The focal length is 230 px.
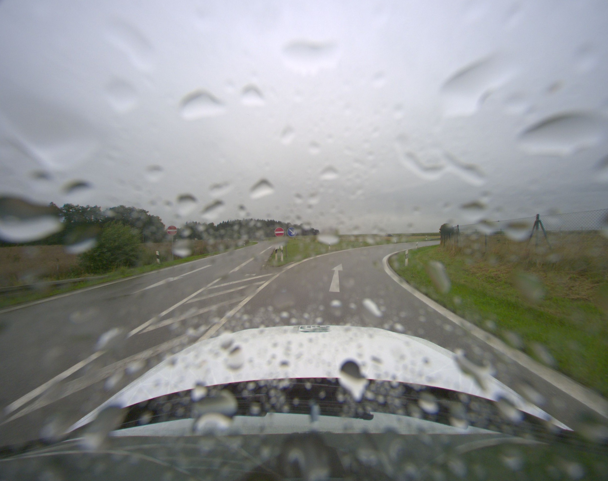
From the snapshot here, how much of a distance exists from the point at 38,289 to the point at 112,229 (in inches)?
332

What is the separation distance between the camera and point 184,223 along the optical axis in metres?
17.9

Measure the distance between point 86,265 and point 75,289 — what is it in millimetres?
7179

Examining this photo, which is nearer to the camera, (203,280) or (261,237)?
(203,280)

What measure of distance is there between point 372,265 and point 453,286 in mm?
5700

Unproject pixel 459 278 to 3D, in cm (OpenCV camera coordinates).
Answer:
(618, 157, 929)

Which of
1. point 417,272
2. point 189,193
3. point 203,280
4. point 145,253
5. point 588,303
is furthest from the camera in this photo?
point 189,193

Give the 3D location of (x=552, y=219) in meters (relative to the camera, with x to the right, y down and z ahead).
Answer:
(7.88, -0.63, 7.35)

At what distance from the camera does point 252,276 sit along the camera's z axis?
8.96 m

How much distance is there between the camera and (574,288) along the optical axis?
5.76m

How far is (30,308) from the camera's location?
18.4 feet

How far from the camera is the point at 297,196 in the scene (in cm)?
1736

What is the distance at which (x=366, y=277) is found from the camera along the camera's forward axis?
30.0 feet

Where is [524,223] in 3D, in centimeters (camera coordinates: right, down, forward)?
(796, -57, 839)

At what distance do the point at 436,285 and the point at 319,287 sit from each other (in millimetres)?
3880

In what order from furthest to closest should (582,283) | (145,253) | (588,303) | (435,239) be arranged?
(435,239), (145,253), (582,283), (588,303)

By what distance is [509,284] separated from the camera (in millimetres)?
7281

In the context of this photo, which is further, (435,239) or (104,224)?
(435,239)

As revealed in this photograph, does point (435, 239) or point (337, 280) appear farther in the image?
point (435, 239)

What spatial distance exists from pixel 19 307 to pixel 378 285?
32.1 ft

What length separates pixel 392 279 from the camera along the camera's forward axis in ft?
28.9

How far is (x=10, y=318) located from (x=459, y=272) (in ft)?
49.5

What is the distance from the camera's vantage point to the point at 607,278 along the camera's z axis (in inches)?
222
